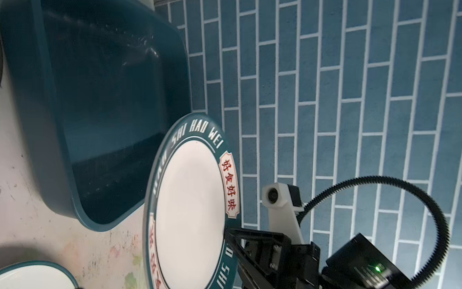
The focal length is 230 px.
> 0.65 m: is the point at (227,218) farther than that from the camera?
no
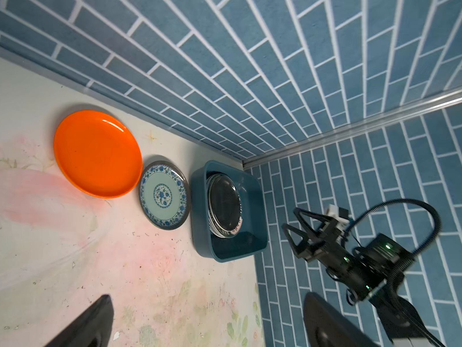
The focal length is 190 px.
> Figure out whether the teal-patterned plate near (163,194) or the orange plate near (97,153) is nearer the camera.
orange plate
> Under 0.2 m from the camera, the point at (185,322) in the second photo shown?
no
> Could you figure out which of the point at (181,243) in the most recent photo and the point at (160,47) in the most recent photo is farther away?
point at (181,243) in the most recent photo
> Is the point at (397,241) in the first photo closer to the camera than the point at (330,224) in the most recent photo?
no
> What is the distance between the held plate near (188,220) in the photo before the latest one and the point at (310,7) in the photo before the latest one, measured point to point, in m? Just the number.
0.49
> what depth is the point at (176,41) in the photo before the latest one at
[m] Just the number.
0.46
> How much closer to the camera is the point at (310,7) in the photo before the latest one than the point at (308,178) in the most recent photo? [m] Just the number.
0.24
